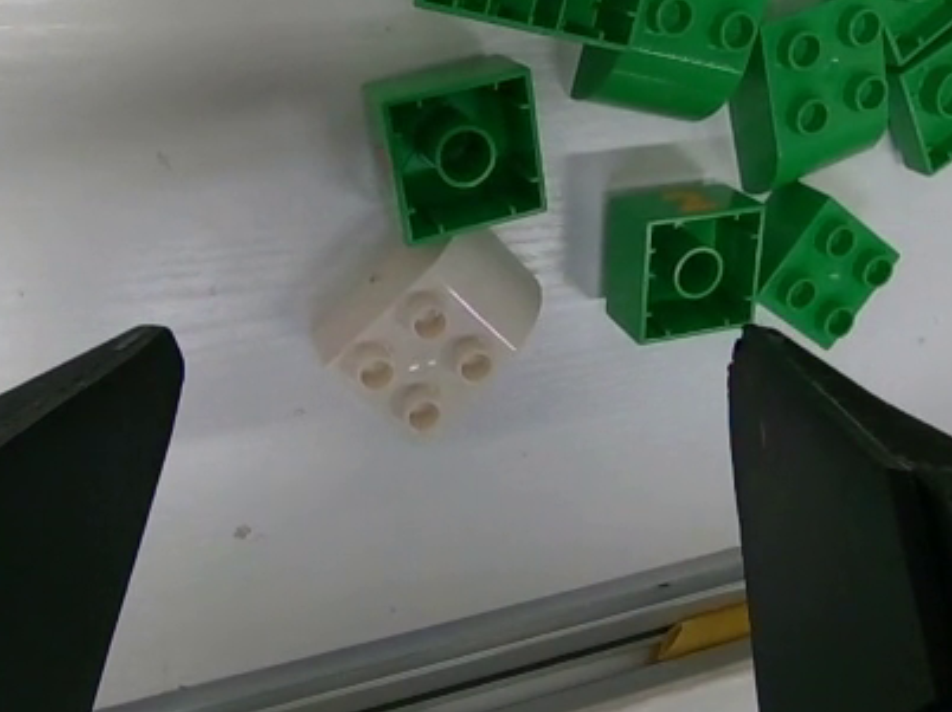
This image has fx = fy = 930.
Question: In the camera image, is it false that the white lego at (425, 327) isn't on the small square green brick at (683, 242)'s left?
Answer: yes

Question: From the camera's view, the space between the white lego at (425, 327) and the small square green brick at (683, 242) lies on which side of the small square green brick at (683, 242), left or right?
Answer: left

